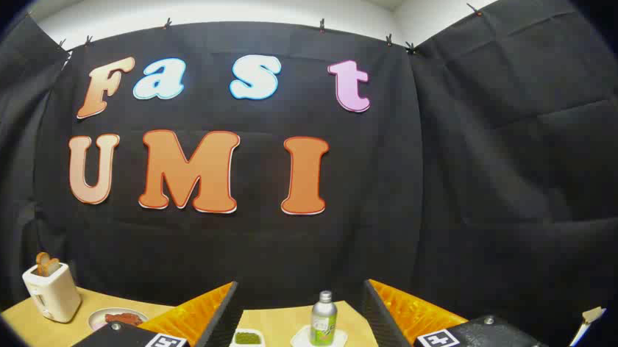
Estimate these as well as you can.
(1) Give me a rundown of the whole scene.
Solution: A light wooden table holds a white toaster with bread sticking out, a plate with something reddish-brown on it, a small dish with green contents and a green bottle with a silver-grey cap. Two orange gripper fingers reach in from the bottom edge. Behind it all hangs a black cloth with big colourful letters spelling "Fast UMI".
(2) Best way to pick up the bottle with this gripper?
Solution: Close the fingers gently around the middle of its body and lift it straight up, keeping it upright.
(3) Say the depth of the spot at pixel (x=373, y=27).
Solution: Roughly 1162 mm
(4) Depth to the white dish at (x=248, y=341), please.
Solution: Roughly 422 mm
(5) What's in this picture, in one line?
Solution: A gripper's view of a tabletop with a toaster, a bottle and some dishes in front of a black backdrop with large letters on it.
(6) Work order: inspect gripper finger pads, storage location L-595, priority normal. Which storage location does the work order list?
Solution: Location L-595
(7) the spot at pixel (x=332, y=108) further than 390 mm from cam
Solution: Yes
